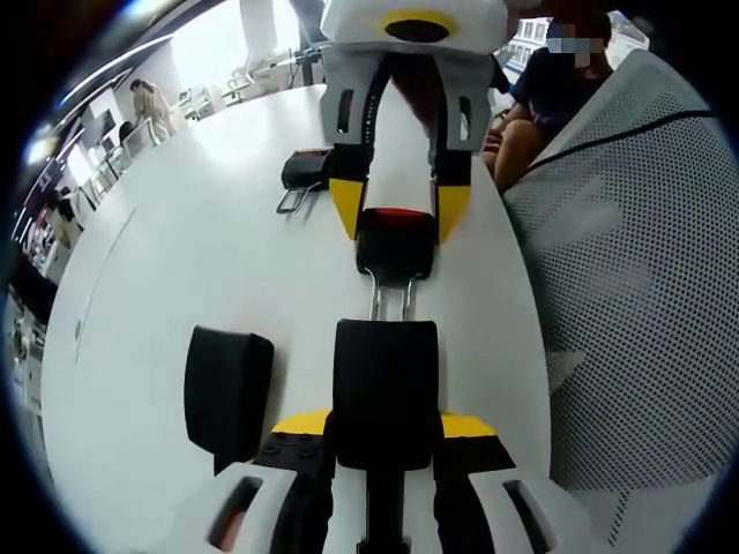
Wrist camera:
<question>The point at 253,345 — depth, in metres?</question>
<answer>about 0.114 metres</answer>
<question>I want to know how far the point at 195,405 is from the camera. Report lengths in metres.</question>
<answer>about 0.095 metres</answer>
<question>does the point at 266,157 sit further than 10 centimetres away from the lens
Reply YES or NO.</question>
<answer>YES</answer>
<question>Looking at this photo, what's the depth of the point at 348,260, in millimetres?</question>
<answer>about 171 millimetres</answer>
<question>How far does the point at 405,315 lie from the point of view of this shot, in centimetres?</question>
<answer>about 14.9 centimetres</answer>
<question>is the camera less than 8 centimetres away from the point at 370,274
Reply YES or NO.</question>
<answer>NO</answer>
